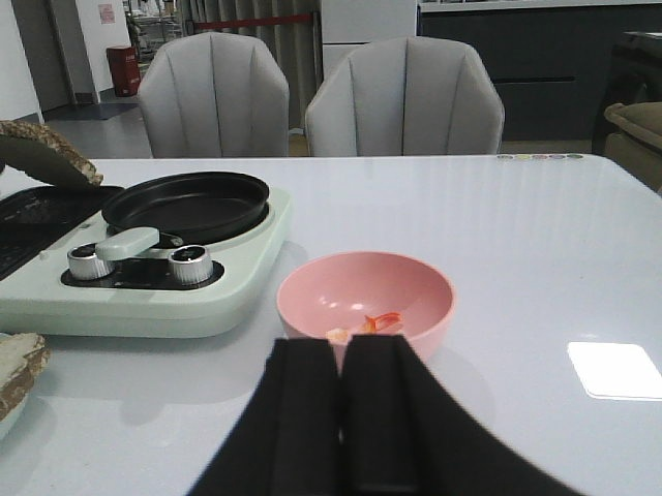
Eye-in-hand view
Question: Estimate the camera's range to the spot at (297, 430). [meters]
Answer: Approximately 0.084m.

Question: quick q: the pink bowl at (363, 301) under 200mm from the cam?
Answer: no

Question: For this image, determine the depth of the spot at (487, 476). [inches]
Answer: I'd say 2.7in.

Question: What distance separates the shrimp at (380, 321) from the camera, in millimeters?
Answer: I'd say 414mm.

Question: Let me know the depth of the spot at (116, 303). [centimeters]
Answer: Approximately 38.1cm.

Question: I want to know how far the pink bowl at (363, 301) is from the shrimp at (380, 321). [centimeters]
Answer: Estimated: 2.5cm.

